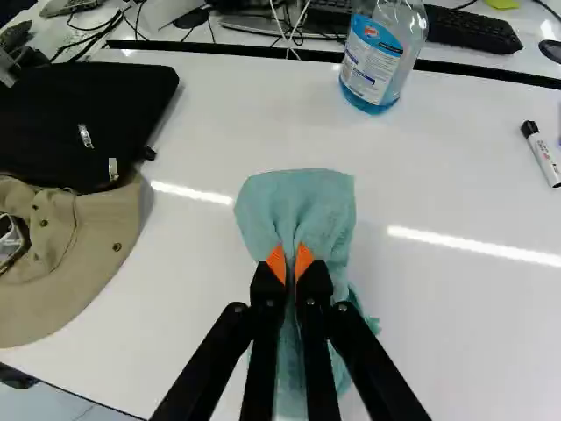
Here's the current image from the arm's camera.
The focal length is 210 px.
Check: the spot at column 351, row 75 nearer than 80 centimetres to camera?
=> yes
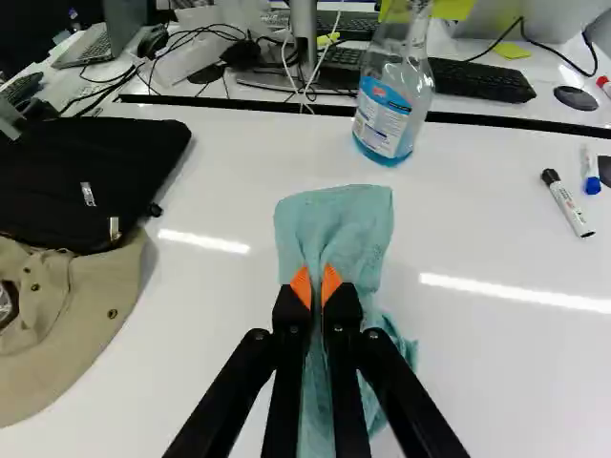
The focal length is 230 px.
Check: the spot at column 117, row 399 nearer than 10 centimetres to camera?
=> no
